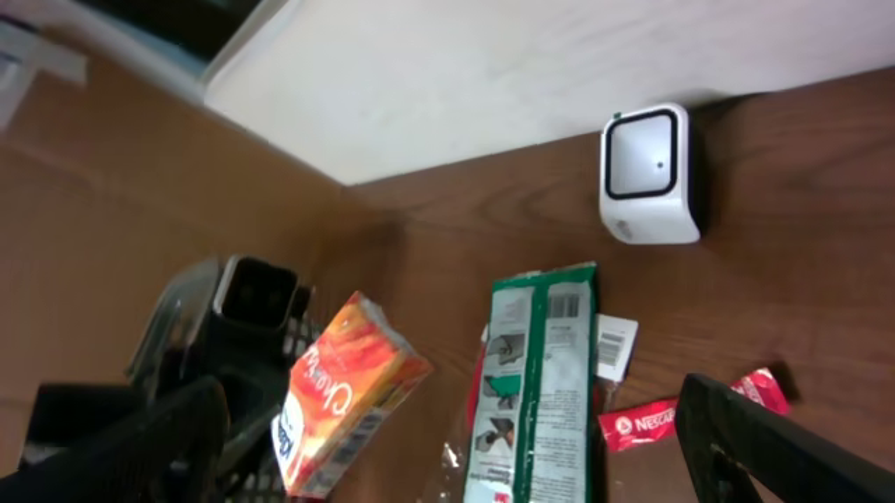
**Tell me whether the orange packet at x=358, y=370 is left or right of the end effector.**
left

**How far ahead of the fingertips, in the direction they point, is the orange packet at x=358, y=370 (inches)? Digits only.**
2.9

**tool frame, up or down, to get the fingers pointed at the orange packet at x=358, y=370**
down

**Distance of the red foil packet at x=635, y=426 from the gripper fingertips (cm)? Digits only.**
38.4

